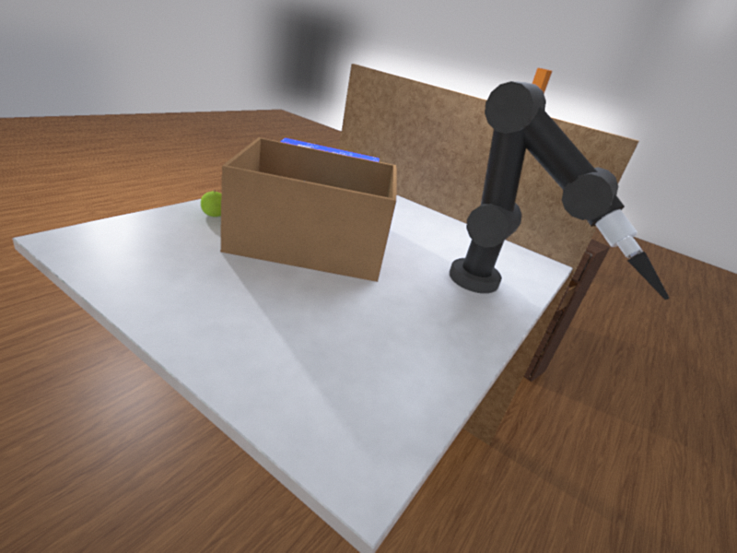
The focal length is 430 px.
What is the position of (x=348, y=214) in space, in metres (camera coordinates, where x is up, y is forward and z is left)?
(0.145, 1.008, 0.046)

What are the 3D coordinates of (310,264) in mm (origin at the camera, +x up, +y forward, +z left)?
(29, 1080, 144)

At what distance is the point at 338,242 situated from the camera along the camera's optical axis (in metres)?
1.046

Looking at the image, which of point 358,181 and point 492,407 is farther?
point 492,407

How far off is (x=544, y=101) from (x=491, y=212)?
276 mm

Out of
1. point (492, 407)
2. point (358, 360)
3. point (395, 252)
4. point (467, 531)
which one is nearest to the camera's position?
point (358, 360)

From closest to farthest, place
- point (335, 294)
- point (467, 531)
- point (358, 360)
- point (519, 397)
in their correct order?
point (358, 360)
point (335, 294)
point (467, 531)
point (519, 397)

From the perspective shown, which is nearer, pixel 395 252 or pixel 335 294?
pixel 335 294

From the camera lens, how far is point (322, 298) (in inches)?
38.82

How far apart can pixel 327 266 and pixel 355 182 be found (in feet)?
1.054

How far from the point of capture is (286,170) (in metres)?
1.261

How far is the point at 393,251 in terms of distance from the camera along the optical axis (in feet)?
4.153

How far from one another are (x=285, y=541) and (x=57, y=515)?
0.681 metres

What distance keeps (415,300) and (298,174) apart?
0.524 m

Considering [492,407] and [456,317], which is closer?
[456,317]

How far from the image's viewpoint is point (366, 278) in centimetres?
109.2

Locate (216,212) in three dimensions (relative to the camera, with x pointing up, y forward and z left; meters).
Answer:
(0.179, 1.207, 0.423)

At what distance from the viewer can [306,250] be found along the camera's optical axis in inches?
41.75

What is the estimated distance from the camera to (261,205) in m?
1.010

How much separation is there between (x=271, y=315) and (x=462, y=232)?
2.713ft

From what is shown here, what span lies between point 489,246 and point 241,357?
2.132 ft

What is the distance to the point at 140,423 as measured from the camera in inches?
63.38

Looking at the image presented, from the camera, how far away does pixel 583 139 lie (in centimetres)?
127.3
